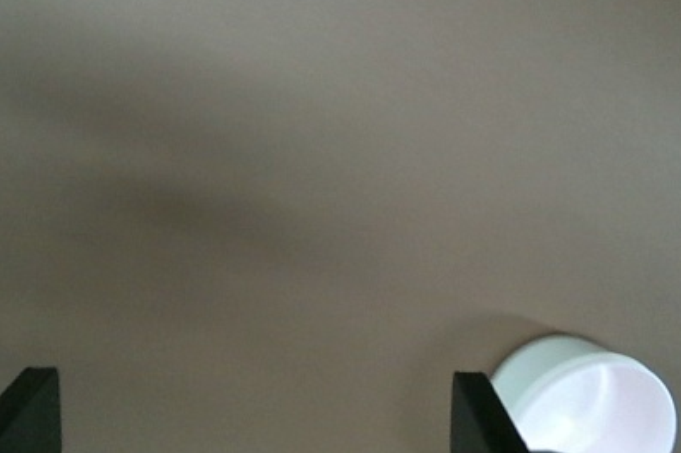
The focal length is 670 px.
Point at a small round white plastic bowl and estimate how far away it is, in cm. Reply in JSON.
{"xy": [582, 400], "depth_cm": 42.8}
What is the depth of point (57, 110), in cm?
35.5
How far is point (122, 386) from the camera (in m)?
0.398
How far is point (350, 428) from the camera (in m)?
0.438
